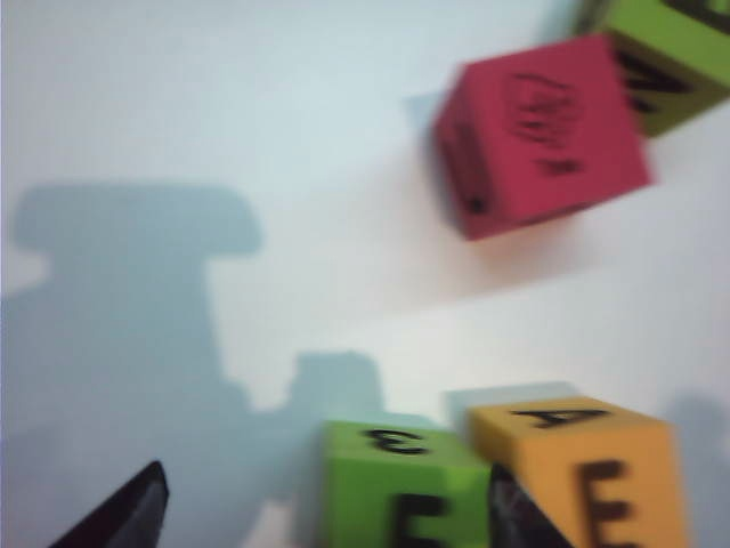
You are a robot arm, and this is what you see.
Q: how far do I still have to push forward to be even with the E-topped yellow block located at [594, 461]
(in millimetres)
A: 47
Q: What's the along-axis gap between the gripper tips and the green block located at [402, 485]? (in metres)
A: 0.039
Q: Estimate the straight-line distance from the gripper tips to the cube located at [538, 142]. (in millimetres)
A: 120
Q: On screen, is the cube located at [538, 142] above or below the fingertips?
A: above
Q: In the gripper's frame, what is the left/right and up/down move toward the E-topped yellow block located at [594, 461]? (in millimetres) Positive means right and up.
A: [76, -47]
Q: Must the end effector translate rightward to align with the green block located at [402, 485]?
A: yes
